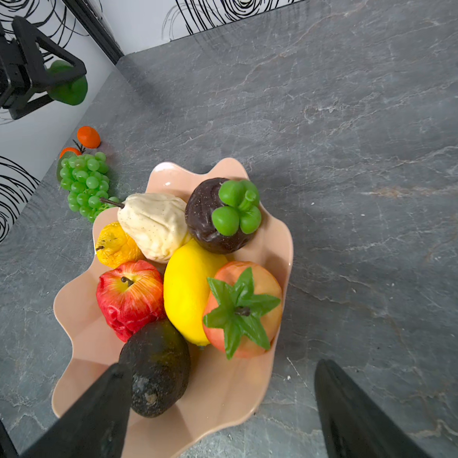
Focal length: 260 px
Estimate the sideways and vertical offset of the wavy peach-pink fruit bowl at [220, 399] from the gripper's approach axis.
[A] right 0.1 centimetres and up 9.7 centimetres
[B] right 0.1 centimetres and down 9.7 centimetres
[B] right 0.1 centimetres and down 9.7 centimetres
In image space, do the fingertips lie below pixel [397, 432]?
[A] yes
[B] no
[B] no
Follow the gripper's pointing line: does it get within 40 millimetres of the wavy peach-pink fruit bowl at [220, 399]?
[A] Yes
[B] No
[B] No
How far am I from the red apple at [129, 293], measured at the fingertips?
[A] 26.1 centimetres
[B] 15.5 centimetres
[B] 15.5 centimetres
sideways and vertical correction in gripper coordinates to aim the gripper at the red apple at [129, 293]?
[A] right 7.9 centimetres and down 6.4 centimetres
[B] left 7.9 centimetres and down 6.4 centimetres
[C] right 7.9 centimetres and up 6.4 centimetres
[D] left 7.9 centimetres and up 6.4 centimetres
[B] left 7.9 centimetres and down 6.4 centimetres
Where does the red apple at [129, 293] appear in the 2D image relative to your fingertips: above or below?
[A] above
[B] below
[A] above
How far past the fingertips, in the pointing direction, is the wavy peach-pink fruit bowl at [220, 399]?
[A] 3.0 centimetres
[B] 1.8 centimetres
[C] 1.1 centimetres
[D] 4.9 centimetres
[D] 4.9 centimetres
